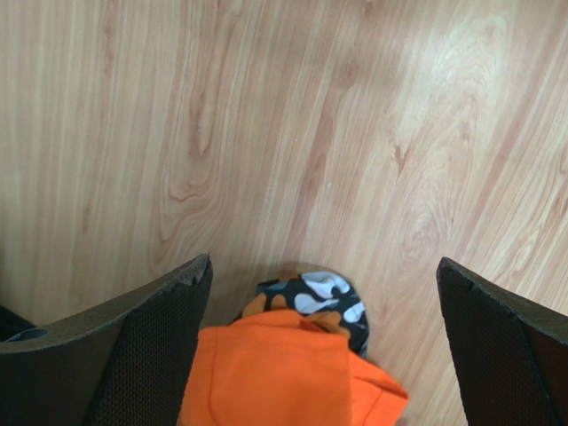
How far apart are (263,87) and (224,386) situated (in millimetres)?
216

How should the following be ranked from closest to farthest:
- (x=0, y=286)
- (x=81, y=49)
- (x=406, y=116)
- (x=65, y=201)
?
(x=406, y=116) → (x=81, y=49) → (x=65, y=201) → (x=0, y=286)

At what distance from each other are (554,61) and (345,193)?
18.4 cm

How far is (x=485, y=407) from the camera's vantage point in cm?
9.6

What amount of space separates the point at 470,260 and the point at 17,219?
0.39 metres

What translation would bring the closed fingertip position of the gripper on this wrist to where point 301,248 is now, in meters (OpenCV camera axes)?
(0.000, 0.011, 0.181)

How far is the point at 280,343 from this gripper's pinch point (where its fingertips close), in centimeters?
15.7

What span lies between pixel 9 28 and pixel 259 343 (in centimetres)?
30.0

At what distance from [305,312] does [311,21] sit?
8.88 inches

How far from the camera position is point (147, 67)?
30.5cm

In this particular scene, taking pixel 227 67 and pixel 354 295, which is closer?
pixel 227 67

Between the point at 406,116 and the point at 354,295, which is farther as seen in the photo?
the point at 354,295

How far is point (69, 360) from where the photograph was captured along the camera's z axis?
0.07m

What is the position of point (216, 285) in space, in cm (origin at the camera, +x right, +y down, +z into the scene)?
(-5.8, 6.4, 34.8)

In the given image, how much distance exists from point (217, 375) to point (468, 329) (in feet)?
0.64

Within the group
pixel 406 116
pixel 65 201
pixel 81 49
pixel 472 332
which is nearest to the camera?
pixel 472 332

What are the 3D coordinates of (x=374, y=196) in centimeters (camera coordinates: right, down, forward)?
(7.4, -1.3, 30.8)

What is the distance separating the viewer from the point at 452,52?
27.1 cm

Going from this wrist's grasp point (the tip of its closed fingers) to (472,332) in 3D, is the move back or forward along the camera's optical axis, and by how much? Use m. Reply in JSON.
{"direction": "back", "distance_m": 0.043}

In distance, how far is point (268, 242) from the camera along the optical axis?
1.086 ft

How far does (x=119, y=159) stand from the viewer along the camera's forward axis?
1.077 ft

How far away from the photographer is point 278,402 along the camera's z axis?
0.26 metres

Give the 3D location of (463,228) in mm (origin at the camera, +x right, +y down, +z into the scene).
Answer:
(150, 13, 305)

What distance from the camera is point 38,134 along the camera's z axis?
0.33m

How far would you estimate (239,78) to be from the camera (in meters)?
0.30

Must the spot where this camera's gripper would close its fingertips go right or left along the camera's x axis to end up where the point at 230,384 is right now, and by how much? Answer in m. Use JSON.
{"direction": "left", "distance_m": 0.051}

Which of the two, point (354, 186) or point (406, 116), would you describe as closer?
point (406, 116)
